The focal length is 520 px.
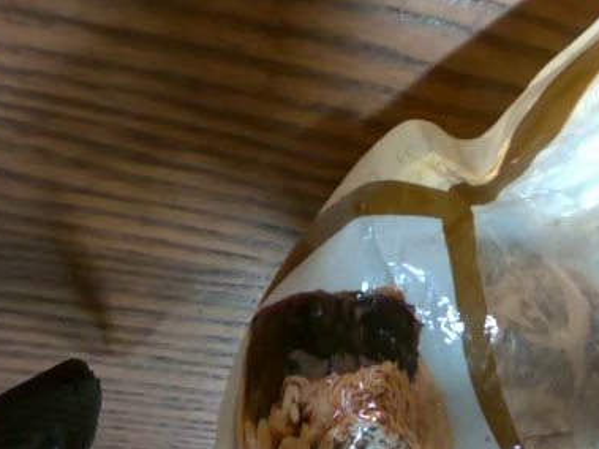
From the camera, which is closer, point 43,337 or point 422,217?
point 422,217

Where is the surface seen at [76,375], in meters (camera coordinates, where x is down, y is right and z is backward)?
(0.026, -0.038, -0.094)

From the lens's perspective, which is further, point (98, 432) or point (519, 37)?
point (98, 432)

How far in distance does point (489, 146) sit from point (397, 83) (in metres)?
0.020

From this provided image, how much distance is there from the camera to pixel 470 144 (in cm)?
8.9

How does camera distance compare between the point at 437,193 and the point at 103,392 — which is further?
the point at 103,392

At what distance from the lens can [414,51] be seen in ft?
0.279

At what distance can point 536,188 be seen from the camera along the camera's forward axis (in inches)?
3.34

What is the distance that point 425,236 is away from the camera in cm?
7.3

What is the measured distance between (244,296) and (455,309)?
0.151 ft

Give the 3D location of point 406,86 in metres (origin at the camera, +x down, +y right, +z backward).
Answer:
(-0.024, 0.019, -0.087)

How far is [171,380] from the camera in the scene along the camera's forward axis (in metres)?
0.114

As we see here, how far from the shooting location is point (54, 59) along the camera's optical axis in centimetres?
8.8

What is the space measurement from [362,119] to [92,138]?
0.155 ft

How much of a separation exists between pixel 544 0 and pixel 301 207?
0.183 feet

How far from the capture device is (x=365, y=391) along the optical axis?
0.234 ft

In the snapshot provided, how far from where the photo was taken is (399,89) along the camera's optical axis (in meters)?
0.087

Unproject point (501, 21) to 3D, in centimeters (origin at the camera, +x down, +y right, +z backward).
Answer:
(-3.4, 3.4, -8.2)

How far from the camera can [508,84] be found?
0.283ft

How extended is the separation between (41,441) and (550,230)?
0.089 metres
